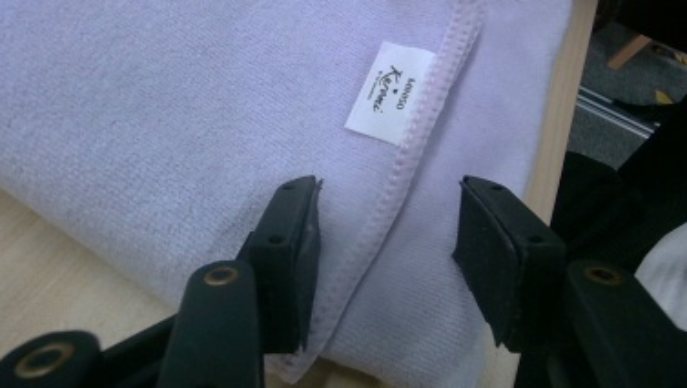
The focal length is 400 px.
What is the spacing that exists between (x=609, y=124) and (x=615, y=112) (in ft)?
0.164

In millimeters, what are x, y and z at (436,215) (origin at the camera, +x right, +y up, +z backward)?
(27, -6, -115)

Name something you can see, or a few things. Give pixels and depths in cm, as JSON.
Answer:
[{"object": "towel", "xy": [192, 82], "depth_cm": 12.5}, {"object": "white label", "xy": [389, 90], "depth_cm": 13.7}]

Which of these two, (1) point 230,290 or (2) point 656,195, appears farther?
(2) point 656,195

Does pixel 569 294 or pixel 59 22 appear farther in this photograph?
pixel 59 22

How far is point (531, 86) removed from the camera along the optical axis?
6.26 inches

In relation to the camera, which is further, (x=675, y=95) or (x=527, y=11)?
(x=675, y=95)

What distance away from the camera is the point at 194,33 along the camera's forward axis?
13.6cm

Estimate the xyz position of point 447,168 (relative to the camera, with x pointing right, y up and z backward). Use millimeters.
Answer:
(34, 8, -127)

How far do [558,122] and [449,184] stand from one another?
0.283 feet

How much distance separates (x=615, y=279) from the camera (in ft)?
0.211

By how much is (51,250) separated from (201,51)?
0.258ft

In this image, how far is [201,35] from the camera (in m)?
0.136

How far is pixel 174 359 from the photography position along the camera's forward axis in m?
0.052

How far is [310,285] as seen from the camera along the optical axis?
0.087 meters

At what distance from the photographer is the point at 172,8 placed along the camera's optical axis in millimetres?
140

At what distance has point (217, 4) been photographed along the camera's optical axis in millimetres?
146

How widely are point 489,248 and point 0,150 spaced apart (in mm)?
117
